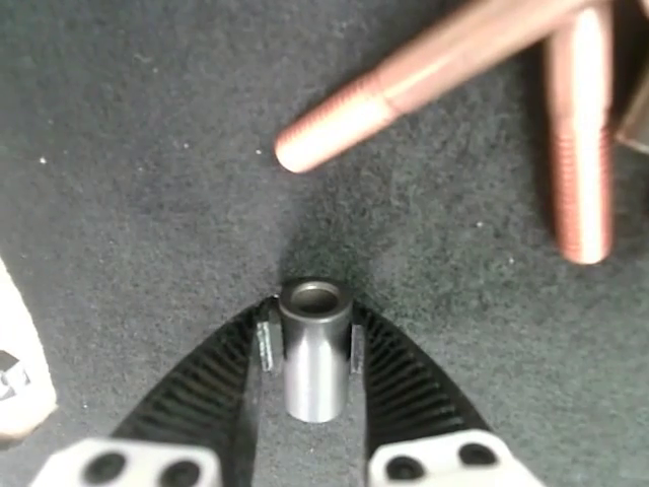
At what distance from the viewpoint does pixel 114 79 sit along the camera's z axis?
0.10 meters

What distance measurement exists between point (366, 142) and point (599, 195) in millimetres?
45

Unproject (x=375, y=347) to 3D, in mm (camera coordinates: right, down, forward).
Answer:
(10, 25, 109)

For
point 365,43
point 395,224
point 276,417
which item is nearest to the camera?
point 365,43

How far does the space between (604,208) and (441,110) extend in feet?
0.12

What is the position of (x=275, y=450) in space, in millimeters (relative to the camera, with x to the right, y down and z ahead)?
(-20, 70, 156)

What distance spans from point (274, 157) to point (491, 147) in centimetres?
4.5

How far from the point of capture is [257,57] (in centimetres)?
8.8

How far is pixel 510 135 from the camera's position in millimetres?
86

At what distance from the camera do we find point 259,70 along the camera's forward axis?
89 millimetres

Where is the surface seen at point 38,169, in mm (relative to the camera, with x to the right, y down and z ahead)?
(-83, -21, 128)

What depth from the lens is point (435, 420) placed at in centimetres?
8.9

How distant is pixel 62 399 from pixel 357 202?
171 mm

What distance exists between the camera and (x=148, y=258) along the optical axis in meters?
0.13

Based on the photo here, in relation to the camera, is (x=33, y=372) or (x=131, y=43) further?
(x=33, y=372)

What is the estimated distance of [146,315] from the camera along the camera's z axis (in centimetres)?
14.6

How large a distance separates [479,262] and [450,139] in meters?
0.03

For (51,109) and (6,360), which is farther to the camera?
(6,360)

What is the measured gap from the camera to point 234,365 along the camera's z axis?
0.332 ft

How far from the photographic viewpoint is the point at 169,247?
12.6 centimetres

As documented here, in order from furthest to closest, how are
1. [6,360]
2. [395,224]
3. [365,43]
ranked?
[6,360]
[395,224]
[365,43]

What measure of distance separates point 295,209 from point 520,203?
0.05 metres

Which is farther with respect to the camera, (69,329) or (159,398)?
(69,329)
